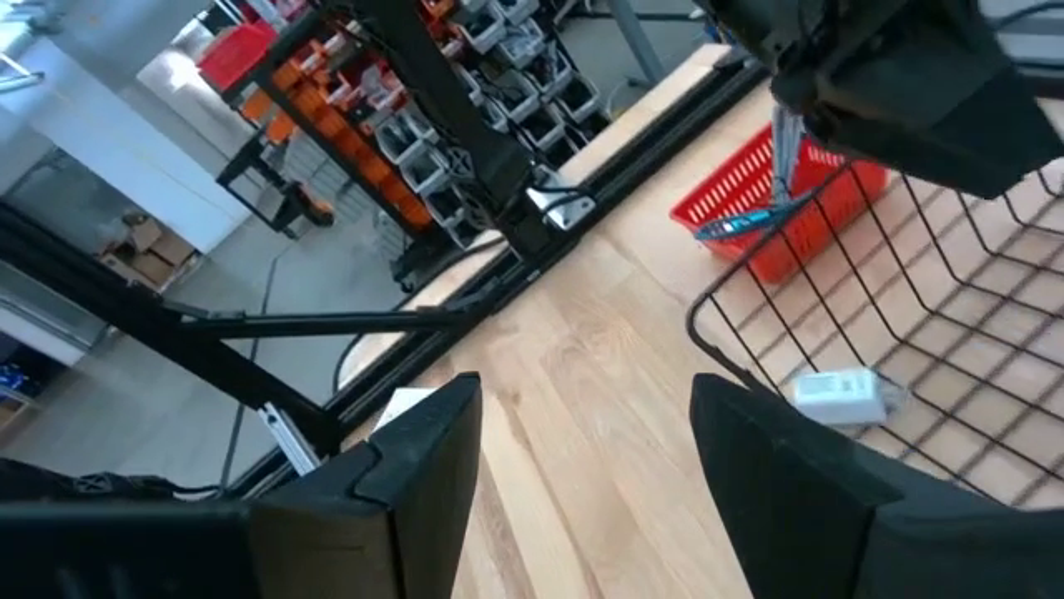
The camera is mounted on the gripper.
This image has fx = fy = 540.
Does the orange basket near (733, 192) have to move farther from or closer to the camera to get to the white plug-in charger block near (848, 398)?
closer

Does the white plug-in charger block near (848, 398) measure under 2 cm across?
no

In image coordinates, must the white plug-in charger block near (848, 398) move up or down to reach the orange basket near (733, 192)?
up

